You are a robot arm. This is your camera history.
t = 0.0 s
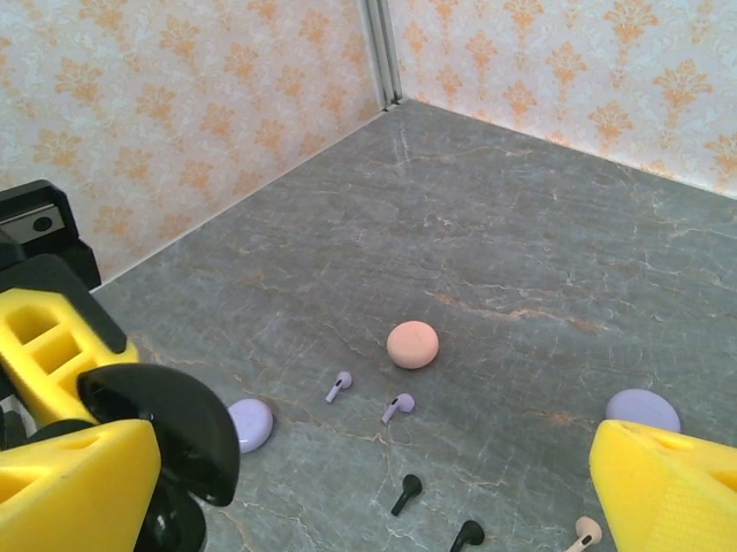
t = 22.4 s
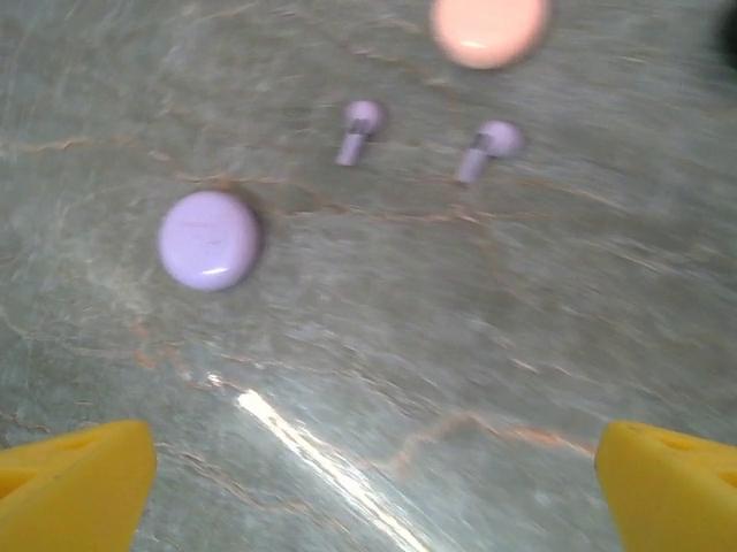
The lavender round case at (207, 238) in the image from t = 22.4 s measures 5.1 cm across.
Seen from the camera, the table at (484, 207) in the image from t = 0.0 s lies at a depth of 57.1 cm.
